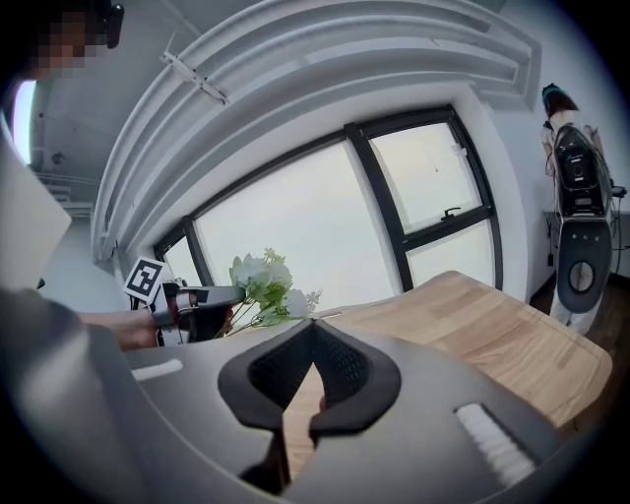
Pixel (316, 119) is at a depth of 71.3 cm.
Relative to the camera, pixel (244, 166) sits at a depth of 93.5 cm.
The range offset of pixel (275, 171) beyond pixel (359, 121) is 23.8 cm.
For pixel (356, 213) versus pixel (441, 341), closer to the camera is pixel (441, 341).
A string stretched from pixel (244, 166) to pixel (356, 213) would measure 86.2 cm.
